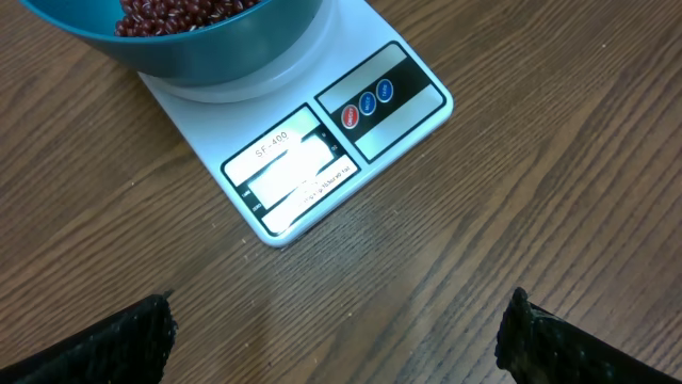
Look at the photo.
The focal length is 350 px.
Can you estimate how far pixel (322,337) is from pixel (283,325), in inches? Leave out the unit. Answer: 0.9
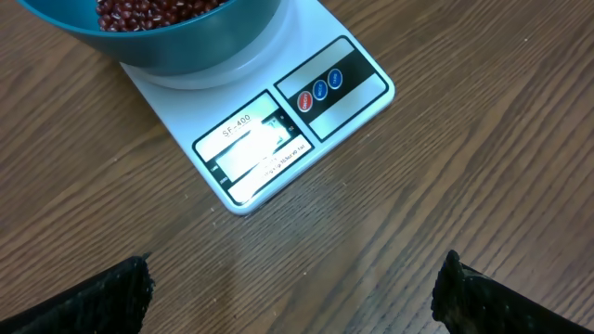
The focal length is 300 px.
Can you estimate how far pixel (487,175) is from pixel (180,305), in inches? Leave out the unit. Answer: 9.3
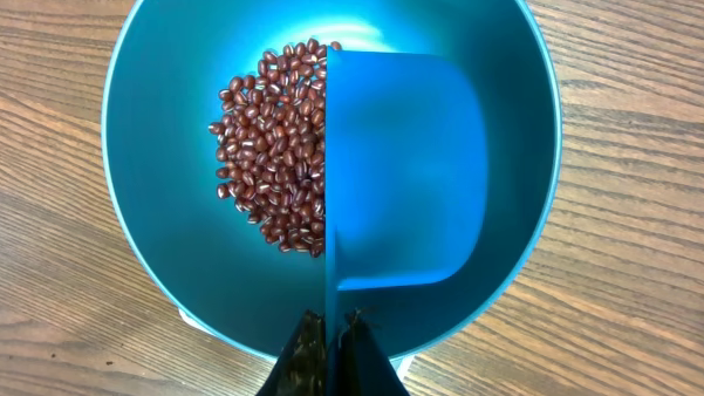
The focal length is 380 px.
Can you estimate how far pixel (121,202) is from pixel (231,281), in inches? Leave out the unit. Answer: 2.2
